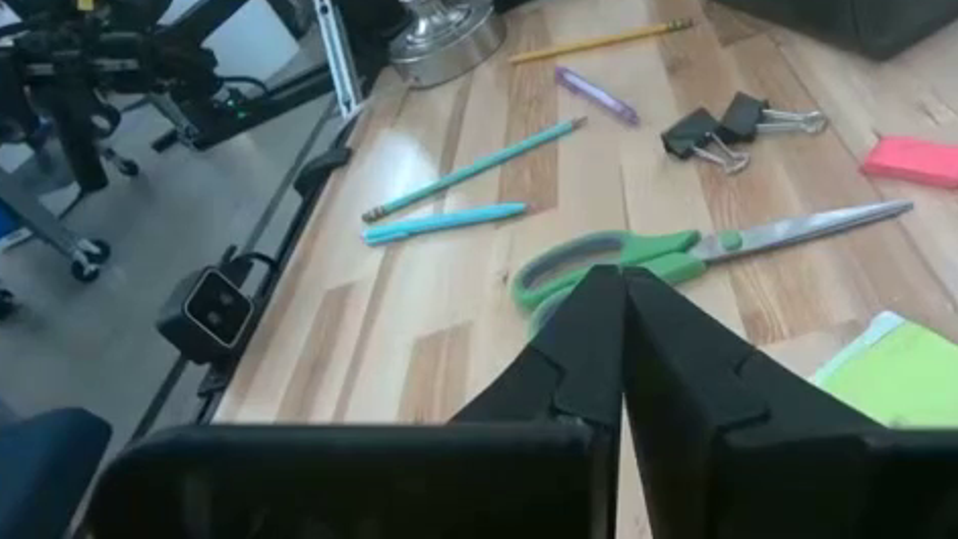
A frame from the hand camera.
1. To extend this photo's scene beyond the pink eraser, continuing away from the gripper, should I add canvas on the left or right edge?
right
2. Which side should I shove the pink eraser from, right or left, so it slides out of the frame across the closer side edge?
left
